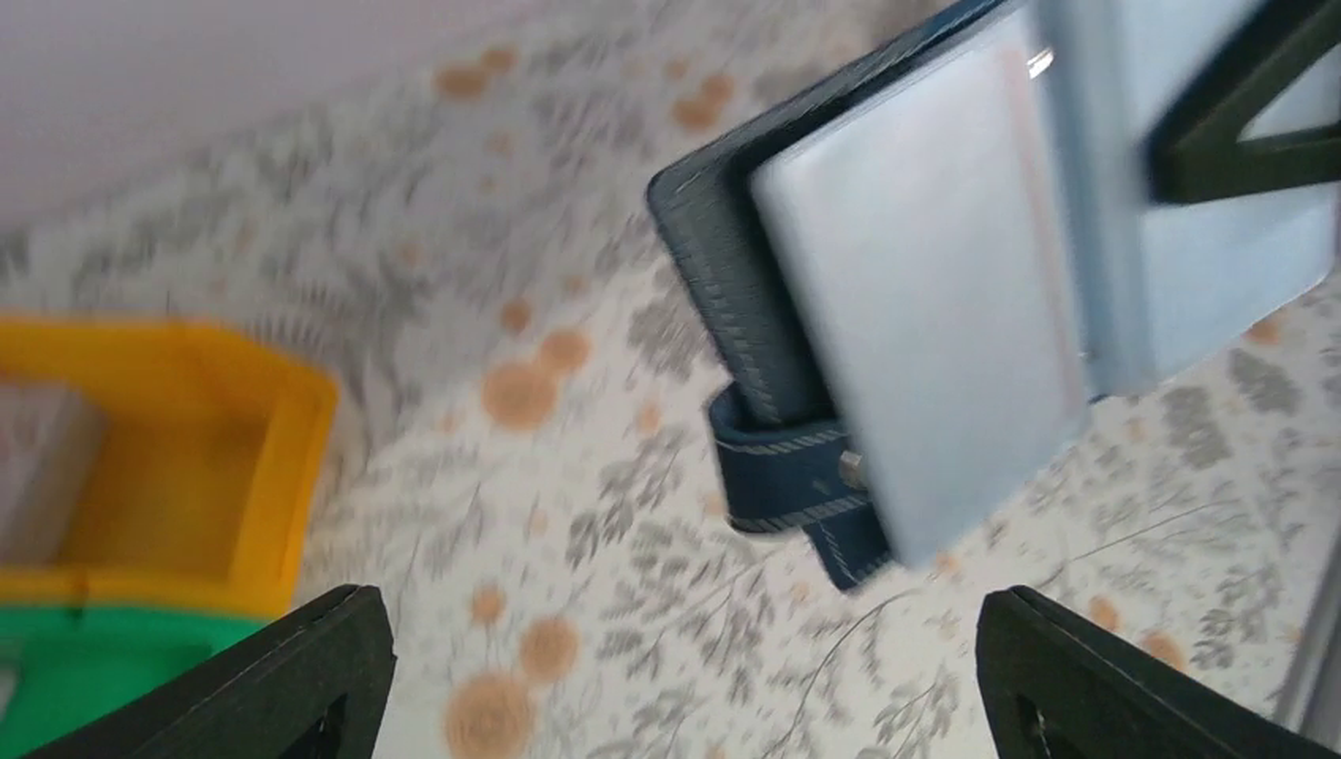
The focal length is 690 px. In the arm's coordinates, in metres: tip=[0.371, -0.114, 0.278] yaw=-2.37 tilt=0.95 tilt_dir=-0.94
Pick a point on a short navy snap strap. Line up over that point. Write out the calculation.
Short navy snap strap: pixel (793, 476)
Going straight down, the gripper lands at: (579, 716)
Offset right in the image ≈ 0.027 m
Offset up in the image ≈ 0.034 m
Image right, in the arm's axes = (cos(yaw), sin(yaw)) = (cos(-2.37), sin(-2.37)) = (-0.717, -0.697)
Image up, in the arm's axes = (-sin(yaw), cos(yaw)) = (0.697, -0.717)
Move = offset right · image right + offset up · image up = 0.027 · (-0.717, -0.697) + 0.034 · (0.697, -0.717) = (0.004, -0.043) m
Goal = tip + move = (0.371, -0.114) + (0.004, -0.043) = (0.375, -0.157) m
Distance to move = √(0.004² + (-0.043)²) = 0.043 m
Lined up already (within 0.02 m)? 0.043 ≥ 0.02, so no
